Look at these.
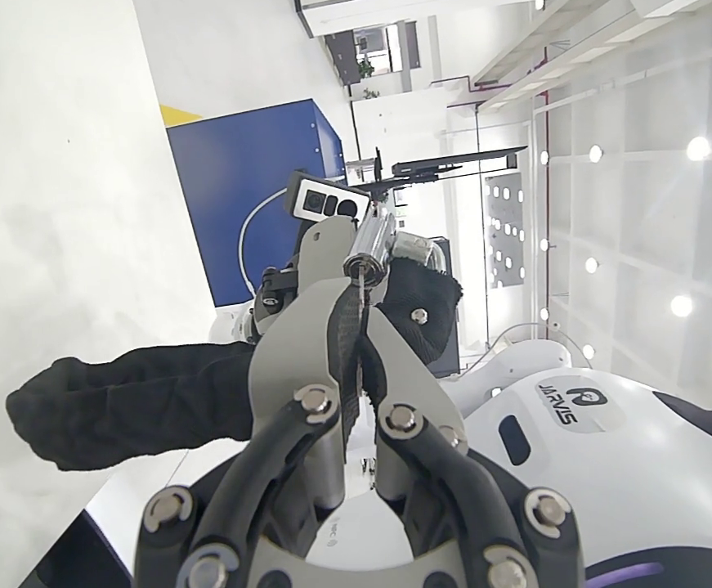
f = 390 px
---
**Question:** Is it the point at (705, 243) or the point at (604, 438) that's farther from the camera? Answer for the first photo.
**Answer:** the point at (705, 243)

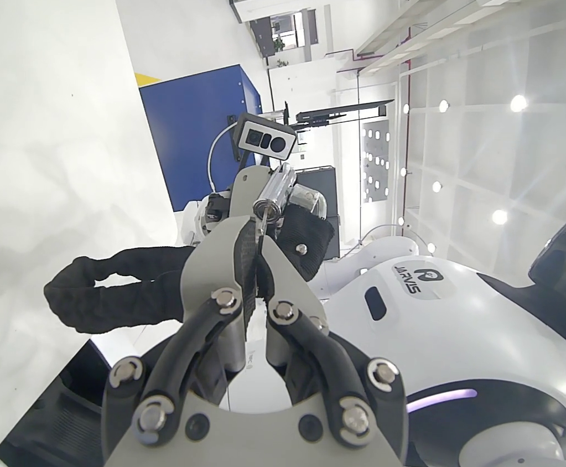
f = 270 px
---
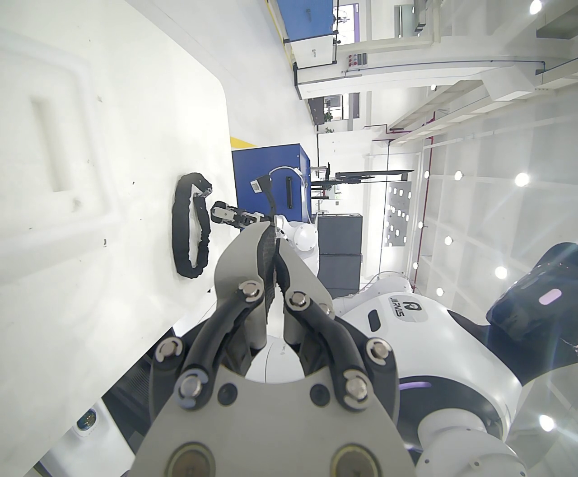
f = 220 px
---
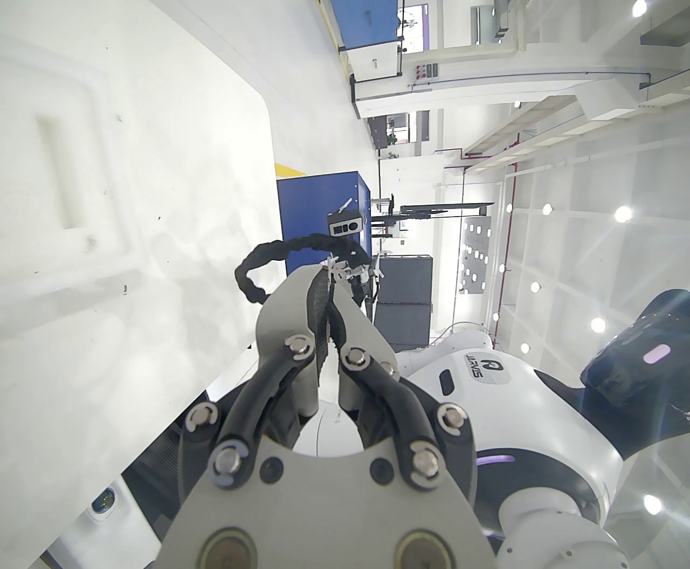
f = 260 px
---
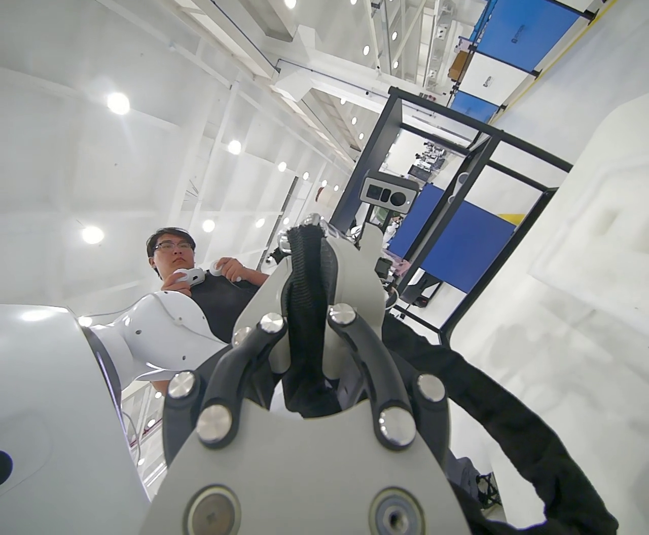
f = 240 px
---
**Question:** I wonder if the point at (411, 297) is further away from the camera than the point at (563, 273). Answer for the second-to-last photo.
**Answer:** no

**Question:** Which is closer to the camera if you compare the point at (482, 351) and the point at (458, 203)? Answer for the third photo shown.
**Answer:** the point at (482, 351)

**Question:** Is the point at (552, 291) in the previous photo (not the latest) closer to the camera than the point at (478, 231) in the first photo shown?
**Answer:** yes

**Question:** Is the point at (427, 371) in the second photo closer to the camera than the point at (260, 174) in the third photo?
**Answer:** yes

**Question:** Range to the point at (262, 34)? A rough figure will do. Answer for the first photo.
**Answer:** 3.6 metres

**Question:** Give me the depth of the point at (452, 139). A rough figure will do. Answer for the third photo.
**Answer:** 5.4 metres

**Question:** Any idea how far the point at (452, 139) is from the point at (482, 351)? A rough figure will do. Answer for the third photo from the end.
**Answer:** 7.2 metres

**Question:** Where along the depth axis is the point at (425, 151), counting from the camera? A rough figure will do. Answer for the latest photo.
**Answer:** 5.3 metres

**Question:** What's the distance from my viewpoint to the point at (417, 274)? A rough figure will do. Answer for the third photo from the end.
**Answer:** 6.6 metres

